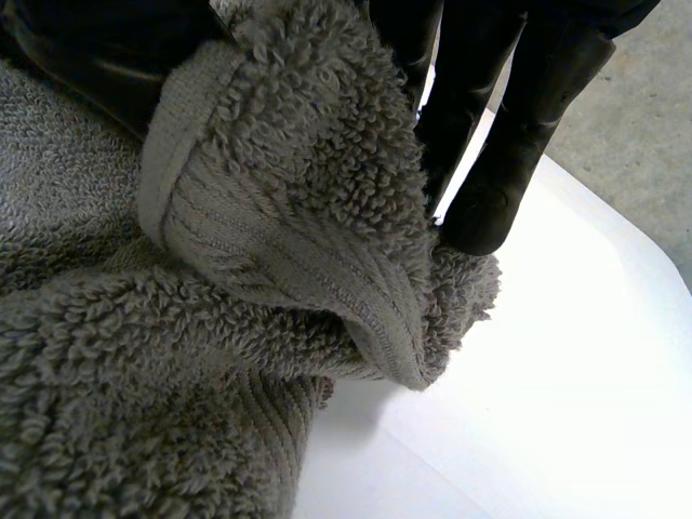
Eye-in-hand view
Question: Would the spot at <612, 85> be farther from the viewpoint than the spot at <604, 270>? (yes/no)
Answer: yes

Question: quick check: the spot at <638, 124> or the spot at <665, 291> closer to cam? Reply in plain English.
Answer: It looks like the spot at <665, 291> is nearer.

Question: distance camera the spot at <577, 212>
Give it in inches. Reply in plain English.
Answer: It's about 18.7 inches away.

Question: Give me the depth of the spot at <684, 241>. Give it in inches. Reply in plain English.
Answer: Somewhere near 22.0 inches.

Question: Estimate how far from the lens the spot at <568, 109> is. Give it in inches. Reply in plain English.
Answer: 21.4 inches, roughly.

